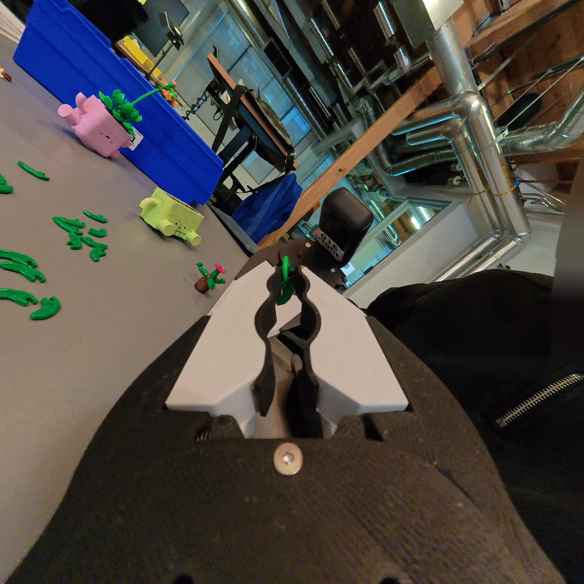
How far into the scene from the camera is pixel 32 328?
4.92 inches

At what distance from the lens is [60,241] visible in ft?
0.58

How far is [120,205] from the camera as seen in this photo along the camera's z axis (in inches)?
11.05

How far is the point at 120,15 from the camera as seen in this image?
1.54 m

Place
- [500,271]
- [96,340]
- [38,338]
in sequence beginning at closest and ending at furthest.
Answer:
[38,338]
[96,340]
[500,271]

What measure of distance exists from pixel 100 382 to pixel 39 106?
372 millimetres

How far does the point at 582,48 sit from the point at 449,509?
3.66 m

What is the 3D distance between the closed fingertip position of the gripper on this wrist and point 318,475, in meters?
0.12

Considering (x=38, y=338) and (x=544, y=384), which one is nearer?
(x=38, y=338)

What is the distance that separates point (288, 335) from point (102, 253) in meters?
0.33

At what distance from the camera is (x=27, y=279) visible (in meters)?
0.14

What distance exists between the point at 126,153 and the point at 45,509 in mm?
471

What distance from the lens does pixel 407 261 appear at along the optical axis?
3.12 m

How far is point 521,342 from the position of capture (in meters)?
0.25

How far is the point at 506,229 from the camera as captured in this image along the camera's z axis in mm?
2704

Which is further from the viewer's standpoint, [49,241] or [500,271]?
[500,271]

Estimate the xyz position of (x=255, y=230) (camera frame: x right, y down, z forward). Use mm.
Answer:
(-310, -532, 2108)

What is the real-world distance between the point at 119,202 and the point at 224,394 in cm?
31.4

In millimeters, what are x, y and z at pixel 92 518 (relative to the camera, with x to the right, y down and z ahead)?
(-35, 40, 43)

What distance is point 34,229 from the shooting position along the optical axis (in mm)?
168

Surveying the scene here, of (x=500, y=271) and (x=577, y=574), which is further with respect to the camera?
(x=500, y=271)

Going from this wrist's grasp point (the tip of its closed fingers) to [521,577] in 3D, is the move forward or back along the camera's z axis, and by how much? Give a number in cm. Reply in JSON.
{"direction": "back", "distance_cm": 11.6}

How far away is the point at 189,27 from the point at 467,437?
7.55 meters

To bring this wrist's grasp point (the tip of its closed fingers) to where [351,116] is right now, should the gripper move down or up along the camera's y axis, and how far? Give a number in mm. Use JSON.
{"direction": "up", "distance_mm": 3344}

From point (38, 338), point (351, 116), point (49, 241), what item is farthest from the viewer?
point (351, 116)

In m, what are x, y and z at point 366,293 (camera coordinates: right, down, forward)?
(0.986, 0.022, 3.263)

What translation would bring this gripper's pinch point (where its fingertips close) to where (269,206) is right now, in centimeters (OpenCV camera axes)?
(-18.4, -69.4, 188.9)
